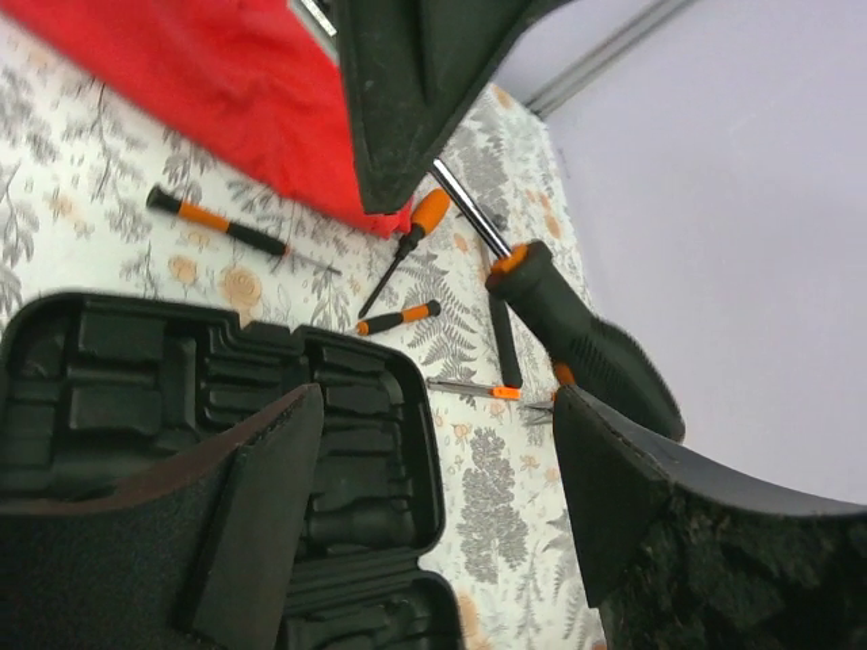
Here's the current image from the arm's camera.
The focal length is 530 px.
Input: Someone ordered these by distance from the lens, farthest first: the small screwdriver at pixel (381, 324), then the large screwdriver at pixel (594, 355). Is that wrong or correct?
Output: correct
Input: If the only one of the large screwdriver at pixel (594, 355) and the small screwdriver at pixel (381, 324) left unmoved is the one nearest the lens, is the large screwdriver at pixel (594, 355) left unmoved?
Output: yes
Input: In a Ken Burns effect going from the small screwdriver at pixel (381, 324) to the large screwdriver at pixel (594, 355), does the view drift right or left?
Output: right
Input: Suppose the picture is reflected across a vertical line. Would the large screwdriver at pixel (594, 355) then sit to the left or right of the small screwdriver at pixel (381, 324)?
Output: left
